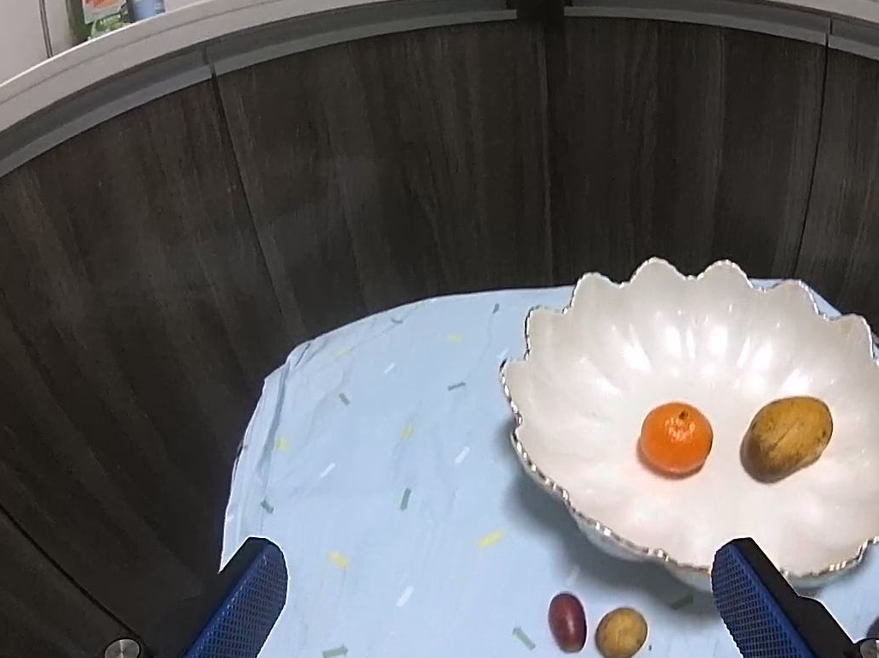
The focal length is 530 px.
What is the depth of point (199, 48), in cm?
33.0
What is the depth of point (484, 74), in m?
0.564
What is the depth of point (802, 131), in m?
0.432
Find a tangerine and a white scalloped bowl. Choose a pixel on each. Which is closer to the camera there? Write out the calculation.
Tangerine: at (674, 439), depth ≈ 30.8 cm
White scalloped bowl: at (712, 342), depth ≈ 39.8 cm
Compare the depths: 30.8 < 39.8
Closer: tangerine
